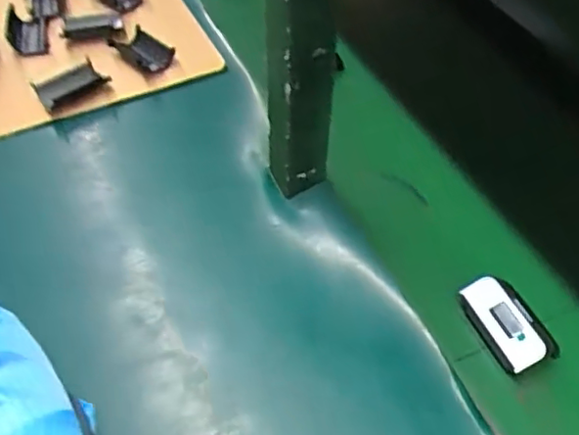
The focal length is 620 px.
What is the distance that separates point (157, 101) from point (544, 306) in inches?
17.37

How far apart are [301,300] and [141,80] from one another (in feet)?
1.163

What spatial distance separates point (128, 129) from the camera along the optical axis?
0.660m

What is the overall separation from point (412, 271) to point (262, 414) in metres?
0.190

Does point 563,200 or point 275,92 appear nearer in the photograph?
point 275,92

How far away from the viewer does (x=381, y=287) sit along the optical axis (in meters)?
0.474

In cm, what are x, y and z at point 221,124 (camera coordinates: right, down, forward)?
(-7.1, -9.7, 64.5)

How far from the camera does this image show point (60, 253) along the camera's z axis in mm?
571

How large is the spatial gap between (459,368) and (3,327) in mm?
327

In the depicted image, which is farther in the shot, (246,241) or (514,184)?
(514,184)

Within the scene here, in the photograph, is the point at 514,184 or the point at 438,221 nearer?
the point at 438,221

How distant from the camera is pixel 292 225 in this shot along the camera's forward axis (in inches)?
21.34

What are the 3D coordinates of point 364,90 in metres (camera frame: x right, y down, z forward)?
(0.088, -0.150, 0.731)

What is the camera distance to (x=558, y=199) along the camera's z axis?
670 mm

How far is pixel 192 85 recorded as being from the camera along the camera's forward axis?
68.3 cm

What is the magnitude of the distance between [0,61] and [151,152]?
0.242m

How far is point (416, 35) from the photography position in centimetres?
107.6

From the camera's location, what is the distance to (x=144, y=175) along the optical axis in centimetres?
62.7

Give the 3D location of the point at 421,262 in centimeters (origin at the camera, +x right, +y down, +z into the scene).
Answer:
(11.7, 4.0, 55.1)

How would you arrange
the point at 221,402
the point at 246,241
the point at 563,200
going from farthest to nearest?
1. the point at 563,200
2. the point at 246,241
3. the point at 221,402

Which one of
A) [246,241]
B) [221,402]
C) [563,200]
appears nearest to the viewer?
[221,402]

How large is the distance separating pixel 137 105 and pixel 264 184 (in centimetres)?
19.7

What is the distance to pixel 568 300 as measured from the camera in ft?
1.637
